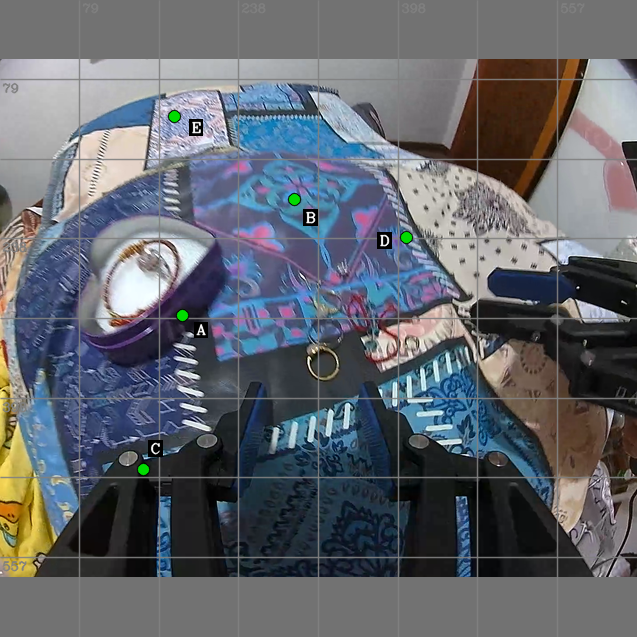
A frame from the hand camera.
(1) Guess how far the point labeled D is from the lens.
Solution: about 23.4 centimetres
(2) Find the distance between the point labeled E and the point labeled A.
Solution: about 59.0 centimetres
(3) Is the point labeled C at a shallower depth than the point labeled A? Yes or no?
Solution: yes
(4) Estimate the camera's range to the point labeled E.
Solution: about 42.6 centimetres
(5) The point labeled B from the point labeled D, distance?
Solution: about 10.6 centimetres
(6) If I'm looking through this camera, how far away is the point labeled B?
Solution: about 21.0 centimetres
